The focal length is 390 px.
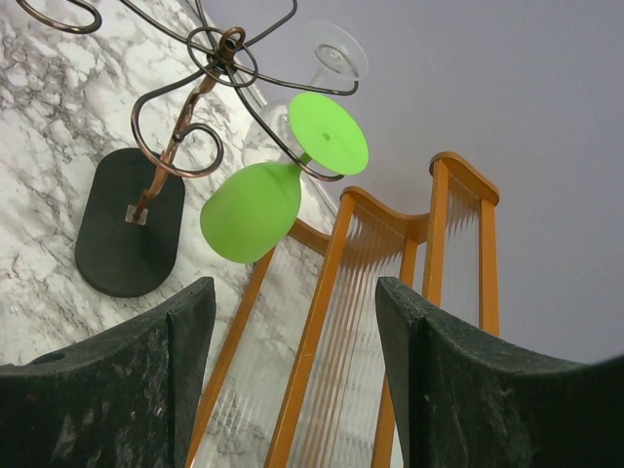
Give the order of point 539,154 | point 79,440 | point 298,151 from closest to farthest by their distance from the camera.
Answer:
1. point 79,440
2. point 298,151
3. point 539,154

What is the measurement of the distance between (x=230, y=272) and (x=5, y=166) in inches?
12.23

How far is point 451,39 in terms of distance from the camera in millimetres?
524

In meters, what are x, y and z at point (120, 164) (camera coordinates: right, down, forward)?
(-0.268, -0.099, 0.529)

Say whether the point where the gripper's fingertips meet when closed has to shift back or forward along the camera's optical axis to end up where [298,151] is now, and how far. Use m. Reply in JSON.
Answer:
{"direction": "forward", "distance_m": 0.131}

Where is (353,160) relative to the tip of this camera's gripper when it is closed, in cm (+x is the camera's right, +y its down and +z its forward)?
(3.7, -7.6, 14.7)

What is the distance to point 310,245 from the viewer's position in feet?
2.22

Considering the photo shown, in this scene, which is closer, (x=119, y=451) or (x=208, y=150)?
(x=119, y=451)

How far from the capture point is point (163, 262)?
50.8 cm

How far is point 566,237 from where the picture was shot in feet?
1.77

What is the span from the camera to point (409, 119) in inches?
23.95

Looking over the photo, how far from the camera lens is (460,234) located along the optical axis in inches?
18.93

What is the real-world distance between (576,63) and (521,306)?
365mm

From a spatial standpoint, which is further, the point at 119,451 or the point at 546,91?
the point at 546,91

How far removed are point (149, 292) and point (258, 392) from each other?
0.656 feet

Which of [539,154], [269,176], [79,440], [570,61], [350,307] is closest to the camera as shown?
[79,440]

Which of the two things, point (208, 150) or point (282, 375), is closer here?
point (282, 375)

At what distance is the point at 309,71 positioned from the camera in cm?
68.4

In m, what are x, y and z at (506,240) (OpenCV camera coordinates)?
(0.300, 0.007, 0.595)

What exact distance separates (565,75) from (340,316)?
45.3cm

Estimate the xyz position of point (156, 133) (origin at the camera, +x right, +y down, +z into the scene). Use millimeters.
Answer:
(-248, -162, 602)

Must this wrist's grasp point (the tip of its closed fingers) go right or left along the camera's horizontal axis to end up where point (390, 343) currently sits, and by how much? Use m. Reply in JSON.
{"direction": "right", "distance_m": 0.032}

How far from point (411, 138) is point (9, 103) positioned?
1.872ft

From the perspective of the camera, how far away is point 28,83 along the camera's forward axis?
20.50 inches

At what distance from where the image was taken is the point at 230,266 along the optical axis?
581 mm

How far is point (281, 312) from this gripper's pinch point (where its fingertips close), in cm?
46.2

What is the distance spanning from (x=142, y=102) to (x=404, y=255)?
1.463 ft
